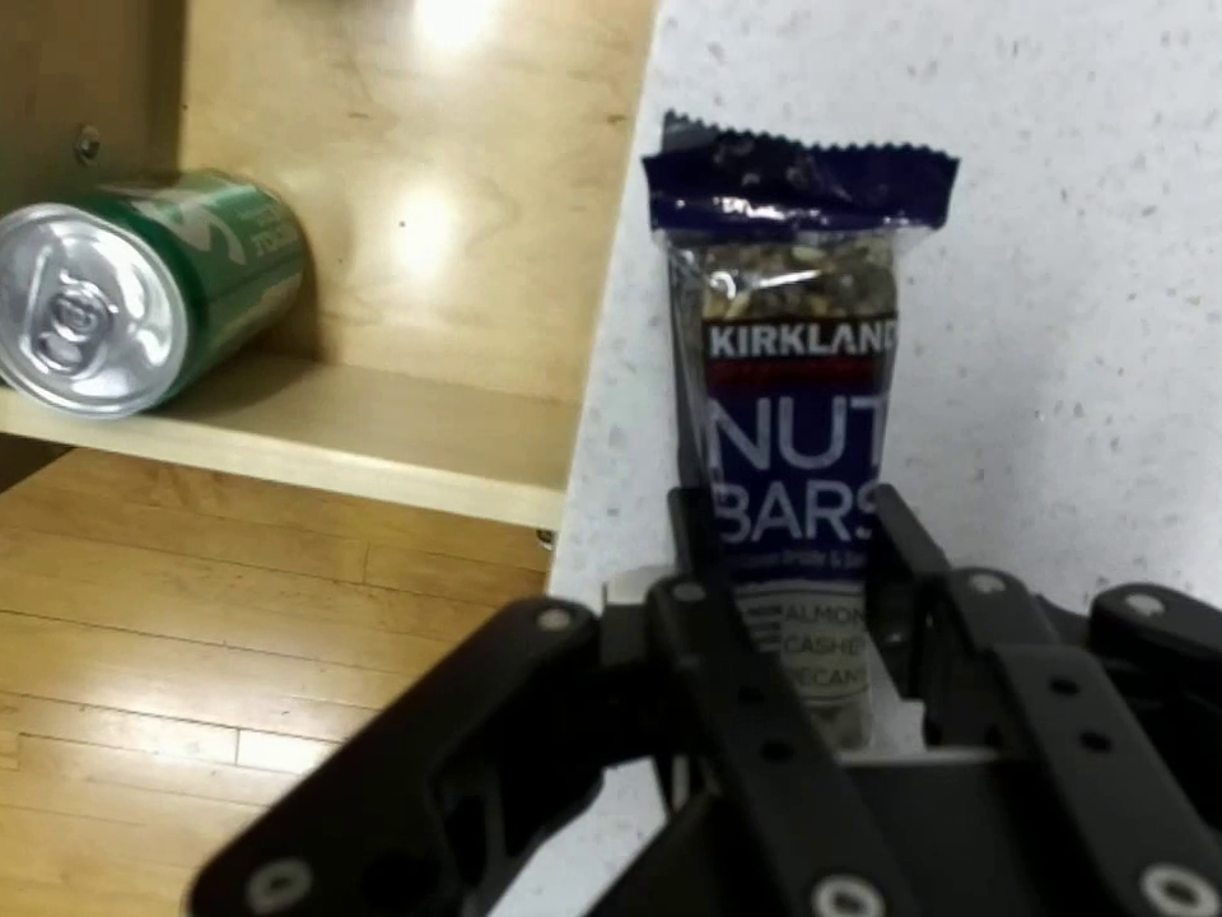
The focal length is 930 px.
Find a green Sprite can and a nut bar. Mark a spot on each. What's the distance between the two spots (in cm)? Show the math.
Green Sprite can: pixel (237, 256), depth ≈ 26.7 cm
Nut bar: pixel (798, 306), depth ≈ 13.4 cm
Offset in the image plane ≈ 13.9 cm
Depth offset = 26.7 − 13.4 = 13.3 cm
Straight-line distance = √(offset in the image plane² + depth offset²) = √(13.9² + 13.3²) = 19.2 cm
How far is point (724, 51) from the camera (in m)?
0.171
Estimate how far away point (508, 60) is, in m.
0.313
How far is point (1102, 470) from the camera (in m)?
0.198
